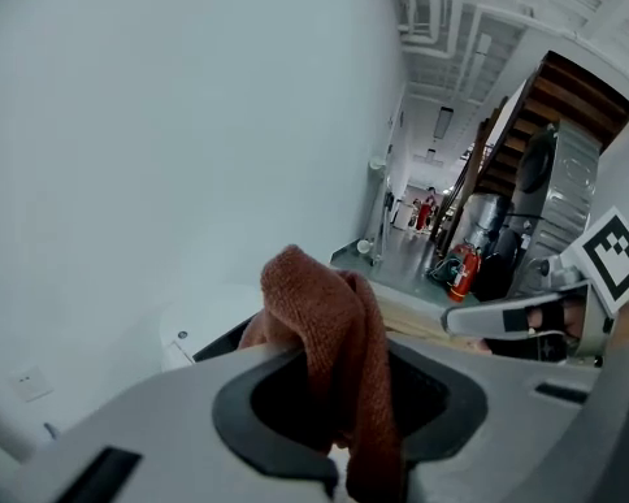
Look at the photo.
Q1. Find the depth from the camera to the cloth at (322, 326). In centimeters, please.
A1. 8.2 cm

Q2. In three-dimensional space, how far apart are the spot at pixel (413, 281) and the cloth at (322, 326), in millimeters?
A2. 1744 mm

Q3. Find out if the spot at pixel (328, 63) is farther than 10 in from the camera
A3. Yes

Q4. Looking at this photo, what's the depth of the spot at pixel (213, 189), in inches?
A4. 19.7 in

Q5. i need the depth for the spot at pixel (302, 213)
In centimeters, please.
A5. 95.9 cm

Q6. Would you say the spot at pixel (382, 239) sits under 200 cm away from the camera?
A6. Yes

